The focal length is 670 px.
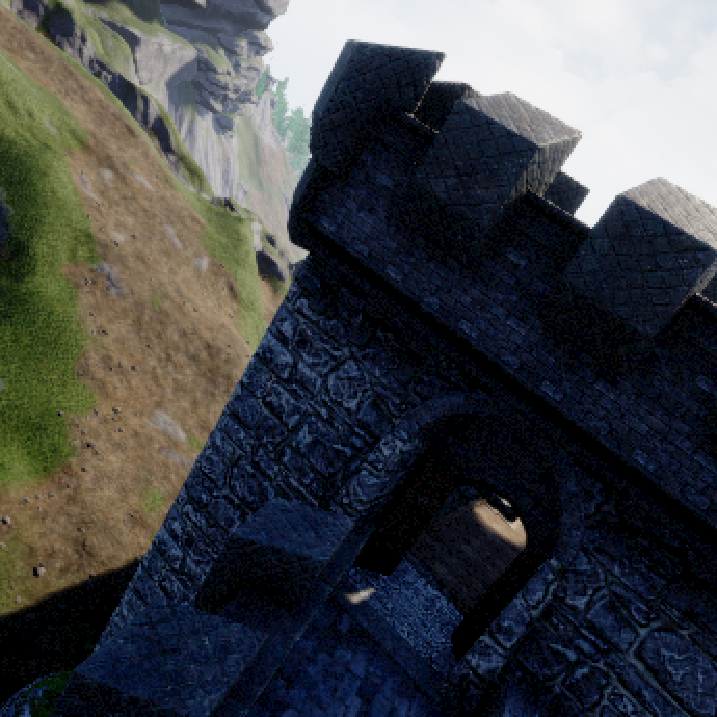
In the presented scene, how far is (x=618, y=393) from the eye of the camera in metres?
8.73

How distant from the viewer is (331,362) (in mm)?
11539

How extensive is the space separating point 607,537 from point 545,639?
1.93 m

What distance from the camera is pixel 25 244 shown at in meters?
33.7

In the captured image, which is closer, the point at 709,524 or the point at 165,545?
the point at 709,524

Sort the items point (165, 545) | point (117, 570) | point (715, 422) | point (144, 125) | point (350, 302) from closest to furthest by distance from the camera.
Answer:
1. point (715, 422)
2. point (350, 302)
3. point (165, 545)
4. point (117, 570)
5. point (144, 125)

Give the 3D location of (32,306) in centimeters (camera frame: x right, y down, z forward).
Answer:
(-1514, -232, 3095)

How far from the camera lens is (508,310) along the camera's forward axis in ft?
31.0

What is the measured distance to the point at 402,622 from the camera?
11.3 m

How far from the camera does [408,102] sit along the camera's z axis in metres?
10.4

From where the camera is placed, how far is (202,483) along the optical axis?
1313 centimetres

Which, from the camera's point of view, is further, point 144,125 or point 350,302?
point 144,125

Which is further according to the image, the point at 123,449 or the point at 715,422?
the point at 123,449

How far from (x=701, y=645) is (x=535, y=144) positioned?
6958 millimetres

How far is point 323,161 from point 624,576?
7.59 metres

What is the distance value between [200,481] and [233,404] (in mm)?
1809

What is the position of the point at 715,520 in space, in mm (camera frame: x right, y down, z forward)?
(4417, 2023, 8137)

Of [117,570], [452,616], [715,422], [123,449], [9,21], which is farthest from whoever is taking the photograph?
[9,21]

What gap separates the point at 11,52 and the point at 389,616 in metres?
48.3

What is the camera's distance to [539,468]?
1091 centimetres

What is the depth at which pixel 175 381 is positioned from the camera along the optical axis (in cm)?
3323

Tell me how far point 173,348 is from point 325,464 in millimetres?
24837

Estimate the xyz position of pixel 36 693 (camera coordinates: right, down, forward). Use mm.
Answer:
(-7469, 7783, 14878)
